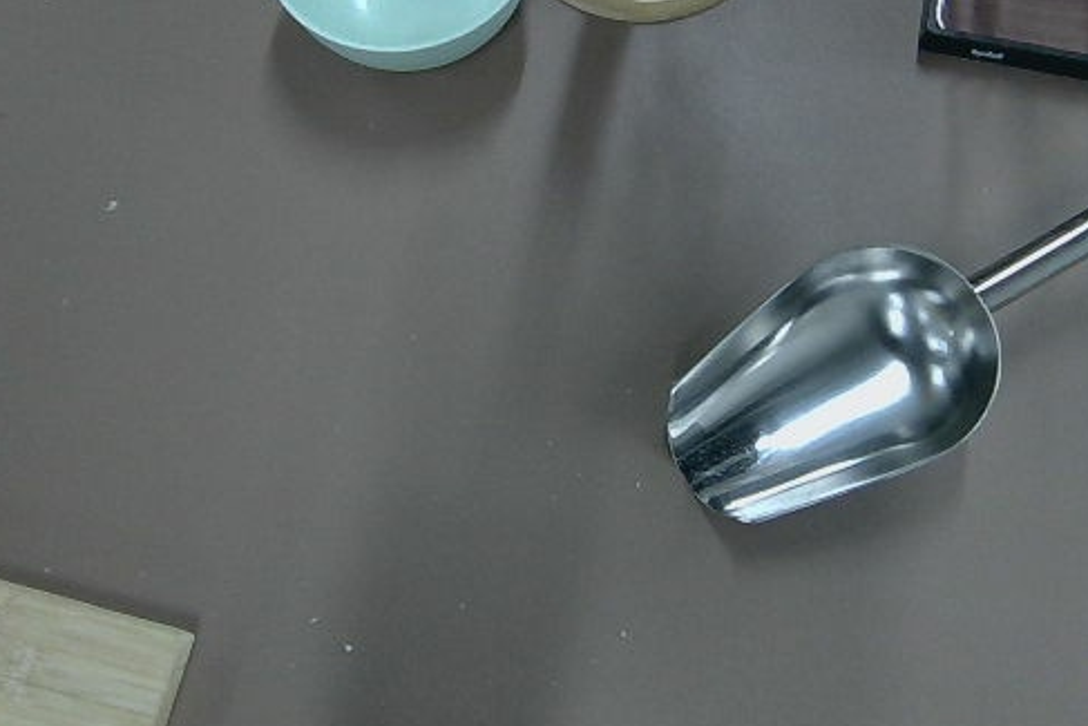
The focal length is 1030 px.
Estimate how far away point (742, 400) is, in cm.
45.5
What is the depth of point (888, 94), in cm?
52.7
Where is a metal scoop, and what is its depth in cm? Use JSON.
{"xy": [836, 383], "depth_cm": 45.2}
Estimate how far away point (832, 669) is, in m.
0.433
